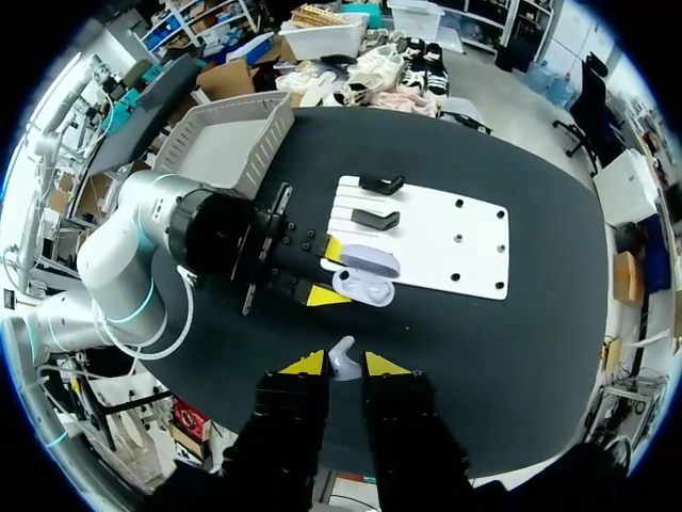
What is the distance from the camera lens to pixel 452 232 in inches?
12.55

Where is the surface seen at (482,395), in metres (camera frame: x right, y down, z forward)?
(0.222, 0.207, 0.273)

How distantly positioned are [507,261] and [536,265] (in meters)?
0.077

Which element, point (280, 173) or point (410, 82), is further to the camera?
point (410, 82)

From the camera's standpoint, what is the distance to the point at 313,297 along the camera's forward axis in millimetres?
190

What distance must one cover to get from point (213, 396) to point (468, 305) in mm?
482

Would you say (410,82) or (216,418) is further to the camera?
(410,82)

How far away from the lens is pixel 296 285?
19.4 cm

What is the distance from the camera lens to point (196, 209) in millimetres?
133

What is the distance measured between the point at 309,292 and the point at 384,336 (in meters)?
0.170

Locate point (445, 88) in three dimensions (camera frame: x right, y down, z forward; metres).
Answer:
(0.389, -0.698, 0.598)

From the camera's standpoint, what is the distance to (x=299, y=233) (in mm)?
200

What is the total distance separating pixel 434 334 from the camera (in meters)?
0.304

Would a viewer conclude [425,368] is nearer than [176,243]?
No

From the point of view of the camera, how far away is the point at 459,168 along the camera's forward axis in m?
0.343

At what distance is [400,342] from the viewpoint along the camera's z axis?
30.9 cm

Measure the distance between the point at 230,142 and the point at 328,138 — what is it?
0.251m

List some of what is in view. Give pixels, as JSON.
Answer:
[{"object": "white earbud", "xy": [341, 356]}]
